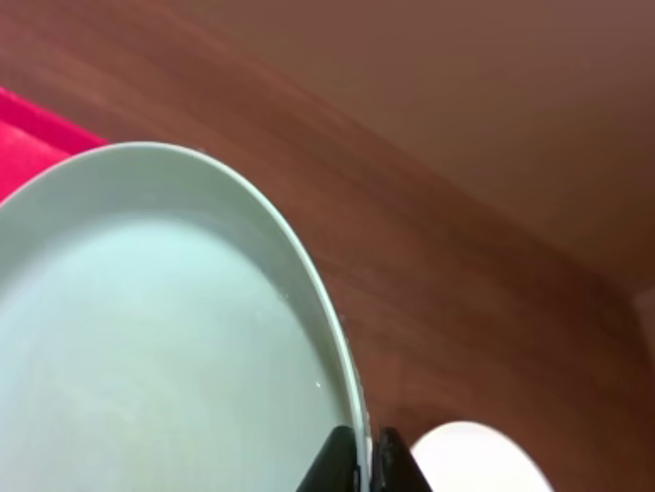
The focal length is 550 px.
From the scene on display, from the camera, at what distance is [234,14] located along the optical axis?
0.548m

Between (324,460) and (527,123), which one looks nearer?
(324,460)

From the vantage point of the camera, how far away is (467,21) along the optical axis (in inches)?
20.83

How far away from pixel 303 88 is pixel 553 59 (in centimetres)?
26.5

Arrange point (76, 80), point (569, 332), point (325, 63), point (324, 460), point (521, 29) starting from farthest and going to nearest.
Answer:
point (569, 332) → point (325, 63) → point (521, 29) → point (76, 80) → point (324, 460)

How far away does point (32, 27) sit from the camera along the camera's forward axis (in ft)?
1.455

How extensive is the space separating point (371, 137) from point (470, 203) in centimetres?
15.8

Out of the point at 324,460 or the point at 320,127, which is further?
the point at 320,127

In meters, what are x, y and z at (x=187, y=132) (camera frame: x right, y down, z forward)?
(-0.118, -0.096, 0.473)

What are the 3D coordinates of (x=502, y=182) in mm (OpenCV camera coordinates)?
(223, -80, 680)

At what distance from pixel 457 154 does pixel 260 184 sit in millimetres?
277

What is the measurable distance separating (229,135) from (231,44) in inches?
5.13

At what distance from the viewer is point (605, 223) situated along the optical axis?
0.711 metres

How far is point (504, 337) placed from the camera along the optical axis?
1.861ft

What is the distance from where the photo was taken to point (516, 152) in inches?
25.28

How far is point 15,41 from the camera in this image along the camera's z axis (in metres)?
0.426

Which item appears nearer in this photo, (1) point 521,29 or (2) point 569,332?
(1) point 521,29

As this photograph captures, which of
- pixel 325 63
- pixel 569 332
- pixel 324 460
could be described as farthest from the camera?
pixel 569 332

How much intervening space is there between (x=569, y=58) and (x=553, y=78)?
2.6 cm

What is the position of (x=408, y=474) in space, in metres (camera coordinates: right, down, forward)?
(0.011, 0.031, 0.072)

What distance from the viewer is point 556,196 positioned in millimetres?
688

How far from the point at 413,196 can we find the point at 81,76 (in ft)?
1.148

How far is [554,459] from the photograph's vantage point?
505 mm
